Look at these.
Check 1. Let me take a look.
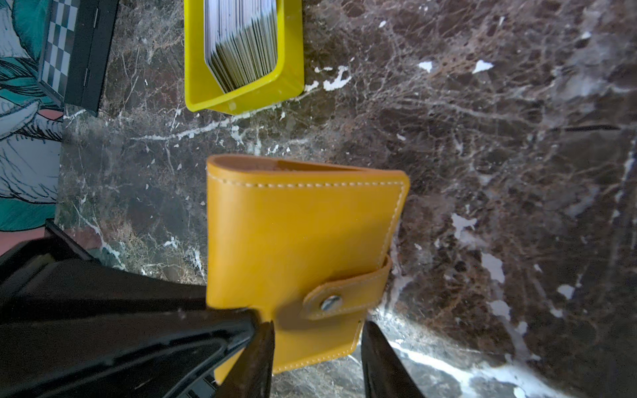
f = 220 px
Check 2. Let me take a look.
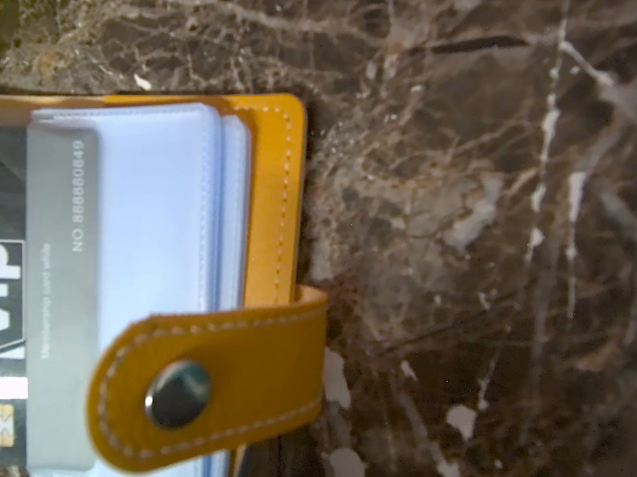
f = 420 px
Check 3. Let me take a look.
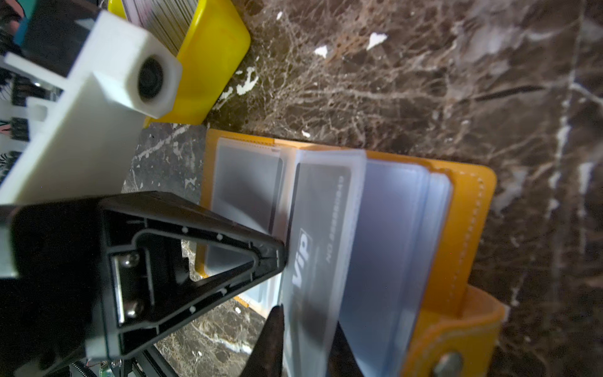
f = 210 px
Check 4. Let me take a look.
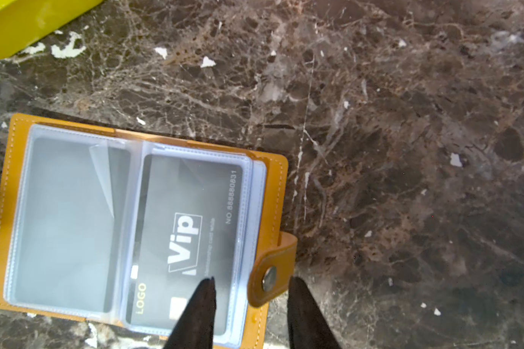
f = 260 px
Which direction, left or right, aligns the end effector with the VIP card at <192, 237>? Left.
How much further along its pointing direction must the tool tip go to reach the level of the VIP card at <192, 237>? 1.6 in.
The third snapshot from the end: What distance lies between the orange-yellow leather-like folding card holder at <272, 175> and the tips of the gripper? 2.2 in.
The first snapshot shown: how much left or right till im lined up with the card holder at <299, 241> 0.2 in left.
